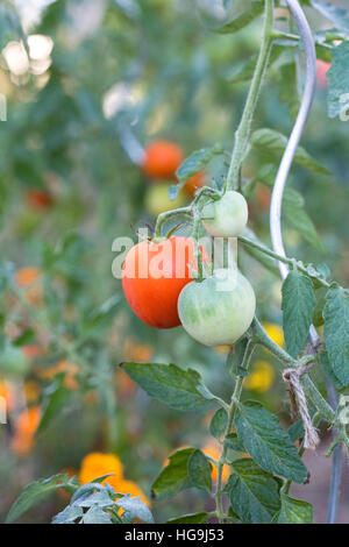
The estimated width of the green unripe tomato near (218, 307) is 5.5 cm.
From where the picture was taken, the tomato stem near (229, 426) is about 72.8 cm away.
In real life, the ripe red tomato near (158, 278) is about 6.9 cm long.
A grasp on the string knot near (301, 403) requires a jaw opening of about 1.1 cm.
